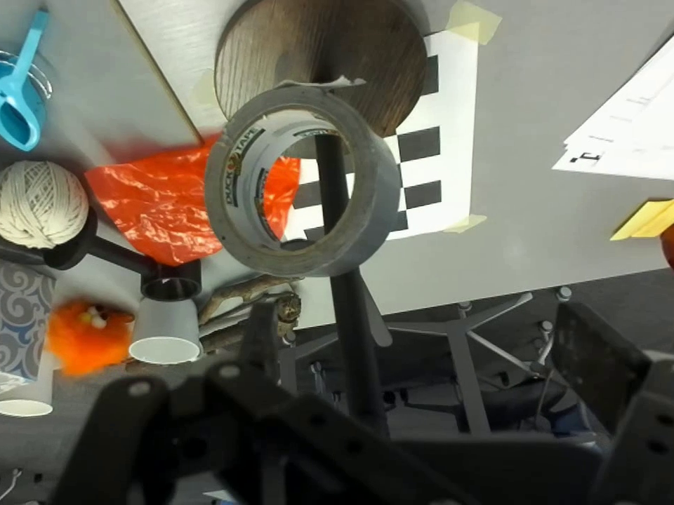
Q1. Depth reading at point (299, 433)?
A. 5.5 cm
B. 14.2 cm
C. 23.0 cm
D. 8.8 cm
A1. D.

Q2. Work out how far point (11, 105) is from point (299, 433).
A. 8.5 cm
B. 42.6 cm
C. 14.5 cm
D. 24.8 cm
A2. B.

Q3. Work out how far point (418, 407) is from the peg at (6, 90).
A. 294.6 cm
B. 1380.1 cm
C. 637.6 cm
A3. A.

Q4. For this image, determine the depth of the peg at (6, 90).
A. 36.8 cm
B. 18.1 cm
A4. A.

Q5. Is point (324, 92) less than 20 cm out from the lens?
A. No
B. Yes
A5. A.

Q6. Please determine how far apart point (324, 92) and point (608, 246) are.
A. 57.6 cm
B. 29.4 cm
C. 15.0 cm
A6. A.

